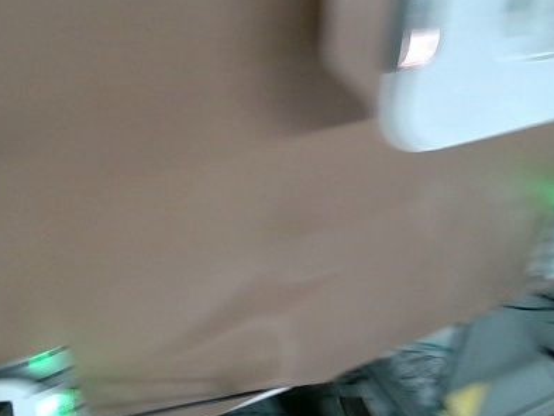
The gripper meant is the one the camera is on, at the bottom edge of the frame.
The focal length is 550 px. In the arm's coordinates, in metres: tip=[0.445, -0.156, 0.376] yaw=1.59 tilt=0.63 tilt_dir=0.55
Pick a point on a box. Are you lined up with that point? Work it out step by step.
Box: at (526, 2)
Spot straight below the gripper: (39, 32)
Gap right in the picture ≈ 0.370 m
Gap up in the picture ≈ 0.019 m
Picture right, in the arm's axes = (cos(yaw), sin(yaw)) = (cos(1.59), sin(1.59)) = (-0.019, 1.000)
Picture up, in the arm's axes = (-sin(yaw), cos(yaw)) = (-1.000, -0.019)
Move = gap right × picture right + gap up × picture up = 0.370 × (-0.019, 1.000) + 0.019 × (-1.000, -0.019) = (-0.026, 0.370) m
Target = tip + move = (0.445, -0.156) + (-0.026, 0.370) = (0.419, 0.214) m
Distance to move = √((-0.026)² + 0.370²) = 0.371 m
Lined up (within 0.02 m)? 0.371 ≥ 0.02, so no
